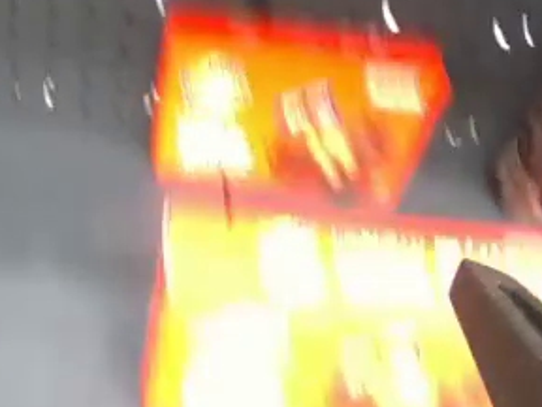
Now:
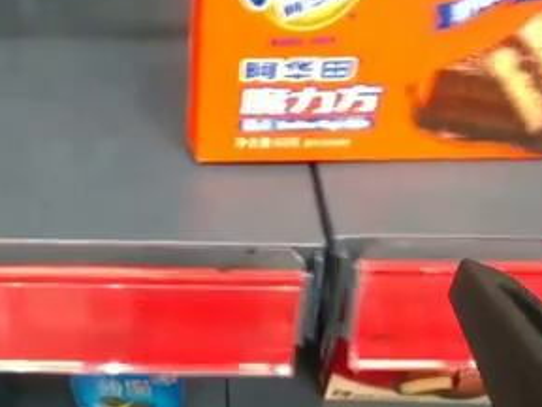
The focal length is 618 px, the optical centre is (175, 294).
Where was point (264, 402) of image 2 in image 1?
out of view
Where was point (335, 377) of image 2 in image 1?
out of view
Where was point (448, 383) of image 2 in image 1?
out of view
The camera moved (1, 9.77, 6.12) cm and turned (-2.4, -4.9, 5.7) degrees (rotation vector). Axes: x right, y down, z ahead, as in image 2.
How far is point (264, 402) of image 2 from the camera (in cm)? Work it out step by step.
In image 1: out of view, so can't triangulate
Estimated depth ≈ 65.6 cm
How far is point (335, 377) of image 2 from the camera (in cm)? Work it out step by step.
In image 1: out of view, so can't triangulate
Estimated depth ≈ 62.8 cm
